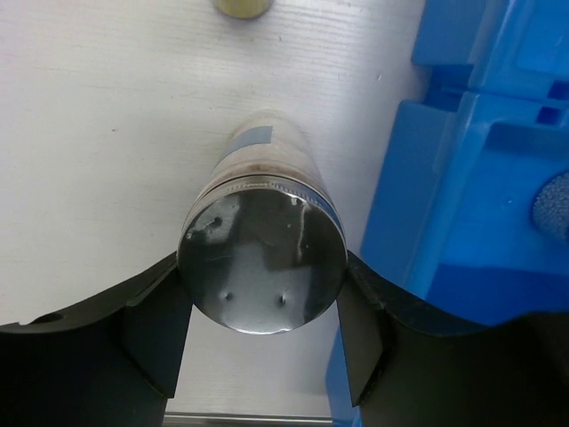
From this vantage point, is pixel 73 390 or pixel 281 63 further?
pixel 281 63

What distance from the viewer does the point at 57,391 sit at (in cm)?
6.0

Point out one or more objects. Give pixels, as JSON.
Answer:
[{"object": "tan cap", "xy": [242, 7]}]

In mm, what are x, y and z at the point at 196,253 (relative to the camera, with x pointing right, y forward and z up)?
(-27, 115, -12)

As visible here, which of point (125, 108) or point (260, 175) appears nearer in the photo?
point (260, 175)

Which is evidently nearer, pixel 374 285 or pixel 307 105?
pixel 374 285

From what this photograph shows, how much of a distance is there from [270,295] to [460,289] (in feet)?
0.69

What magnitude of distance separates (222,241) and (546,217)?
10.99 inches

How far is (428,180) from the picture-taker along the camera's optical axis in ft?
0.59

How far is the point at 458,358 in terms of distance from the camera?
0.160 feet

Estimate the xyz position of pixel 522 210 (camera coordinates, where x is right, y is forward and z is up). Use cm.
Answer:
(20.4, 28.8, 0.5)

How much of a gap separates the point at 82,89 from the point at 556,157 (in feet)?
1.17

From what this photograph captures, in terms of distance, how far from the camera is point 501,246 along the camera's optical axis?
30.1 cm

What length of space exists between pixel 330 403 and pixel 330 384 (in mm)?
16

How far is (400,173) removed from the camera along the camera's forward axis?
0.22m

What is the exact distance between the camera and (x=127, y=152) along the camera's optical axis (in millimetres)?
258

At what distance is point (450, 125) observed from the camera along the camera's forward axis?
16.1 centimetres

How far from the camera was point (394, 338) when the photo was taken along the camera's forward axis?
7.3 centimetres
